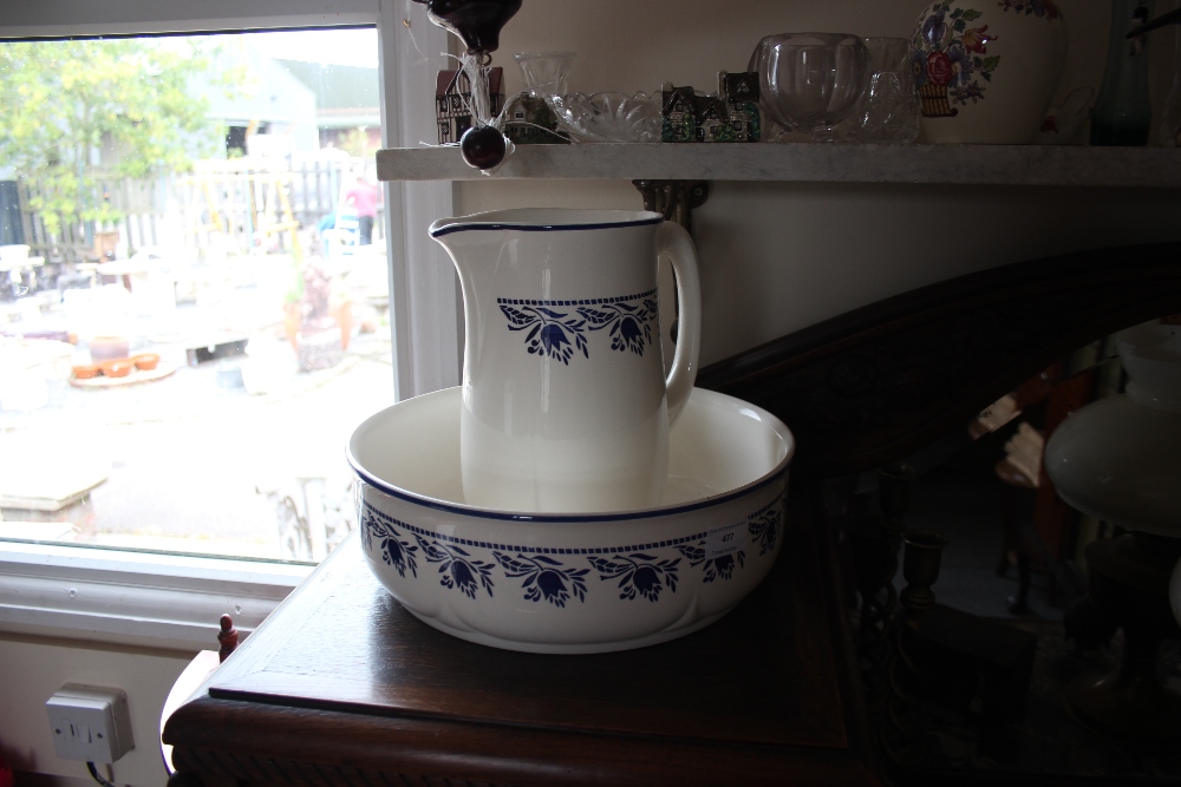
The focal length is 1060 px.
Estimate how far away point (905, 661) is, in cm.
110.4
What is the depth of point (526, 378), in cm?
85.7
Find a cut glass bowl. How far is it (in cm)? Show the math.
Pixel: (608, 116)
Opposite edges: (554, 112), (659, 119)
Size in the image = sqrt((659 - 554)^2 + (119 - 112)^2) = 105 px
True size: about 10.7 cm
Depth = focal length * true size / size in the image = 1060 * 10.7 / 105 = 108.0 cm
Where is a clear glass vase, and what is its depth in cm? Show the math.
Pixel: (889, 94)
Opposite edges: (888, 142), (891, 38)
Size in the image = sqrt((891 - 888)^2 + (142 - 38)^2) = 104 px
True size: about 10.2 cm
Depth = focal length * true size / size in the image = 1060 * 10.2 / 104 = 104.0 cm
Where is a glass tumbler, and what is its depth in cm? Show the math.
Pixel: (810, 79)
Opposite edges: (746, 70), (865, 84)
Size in the image = sqrt((865 - 746)^2 + (84 - 70)^2) = 120 px
True size: about 11.1 cm
Depth = focal length * true size / size in the image = 1060 * 11.1 / 120 = 98.0 cm
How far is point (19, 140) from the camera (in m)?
1.545
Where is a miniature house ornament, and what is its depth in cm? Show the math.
Pixel: (712, 111)
Opposite edges: (661, 119), (757, 104)
Size in the image = sqrt((757 - 661)^2 + (119 - 104)^2) = 97 px
True size: about 9.2 cm
Depth = focal length * true size / size in the image = 1060 * 9.2 / 97 = 100.5 cm
